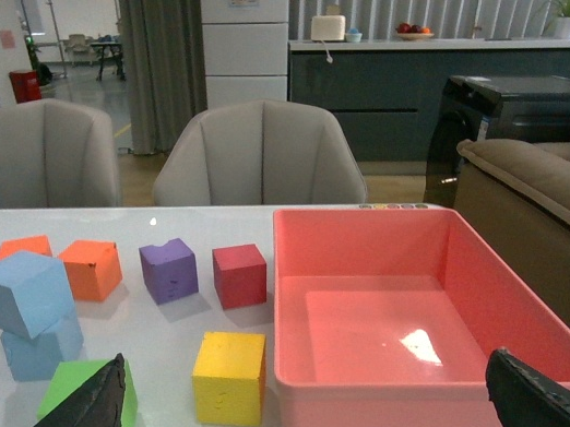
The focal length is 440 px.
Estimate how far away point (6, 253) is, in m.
0.576
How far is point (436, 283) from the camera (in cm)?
60.7
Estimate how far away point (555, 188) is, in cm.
120.1
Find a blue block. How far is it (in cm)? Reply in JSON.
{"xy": [24, 292], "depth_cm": 40.9}
